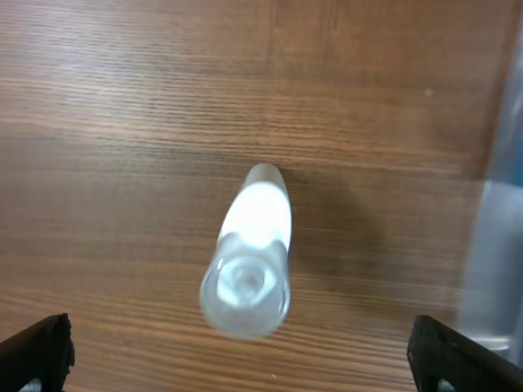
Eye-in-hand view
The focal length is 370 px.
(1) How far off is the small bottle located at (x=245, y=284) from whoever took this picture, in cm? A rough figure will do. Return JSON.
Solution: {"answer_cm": 12}
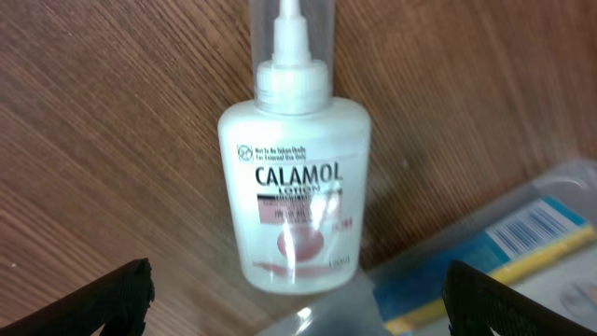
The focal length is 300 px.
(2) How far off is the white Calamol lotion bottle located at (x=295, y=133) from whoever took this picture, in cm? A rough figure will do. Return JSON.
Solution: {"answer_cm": 11}
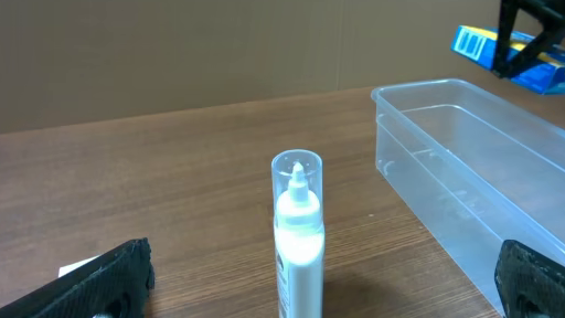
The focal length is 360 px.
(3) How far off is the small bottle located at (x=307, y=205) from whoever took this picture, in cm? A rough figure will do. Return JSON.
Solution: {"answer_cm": 19}
